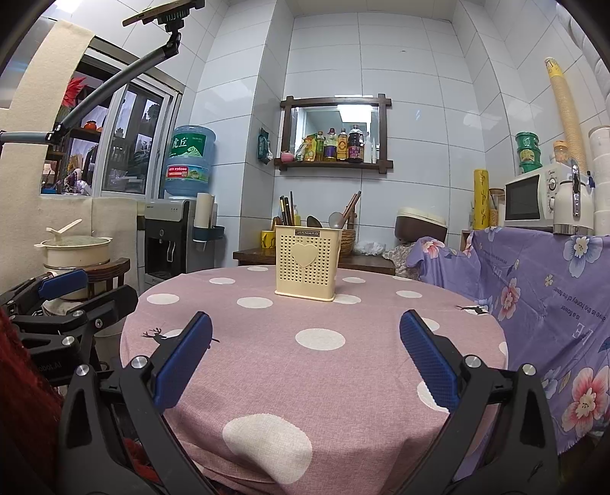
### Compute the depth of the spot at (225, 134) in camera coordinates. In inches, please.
47.7

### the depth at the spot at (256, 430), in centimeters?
13.8

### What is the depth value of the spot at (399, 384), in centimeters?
20.2

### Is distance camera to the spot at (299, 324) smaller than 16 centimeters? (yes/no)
No

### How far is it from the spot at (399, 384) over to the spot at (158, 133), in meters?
1.561

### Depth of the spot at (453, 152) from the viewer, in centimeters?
123.9

